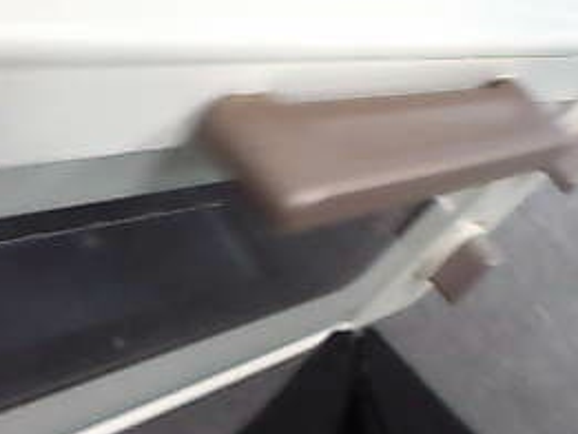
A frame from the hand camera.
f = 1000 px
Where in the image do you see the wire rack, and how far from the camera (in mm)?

No wire rack in view, so I can't say.

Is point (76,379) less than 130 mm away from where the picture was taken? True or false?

false

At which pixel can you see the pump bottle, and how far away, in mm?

I don't see the pump bottle anywhere in the frame.

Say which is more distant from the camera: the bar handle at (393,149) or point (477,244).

point (477,244)

